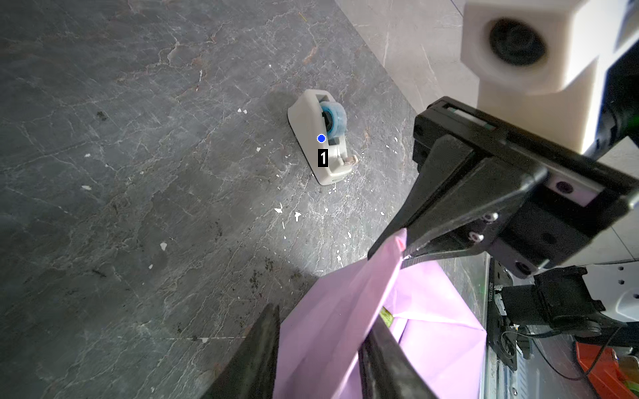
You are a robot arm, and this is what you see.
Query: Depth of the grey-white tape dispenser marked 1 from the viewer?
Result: 0.290 meters
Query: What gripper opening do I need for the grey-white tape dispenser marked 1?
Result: 0.068 meters
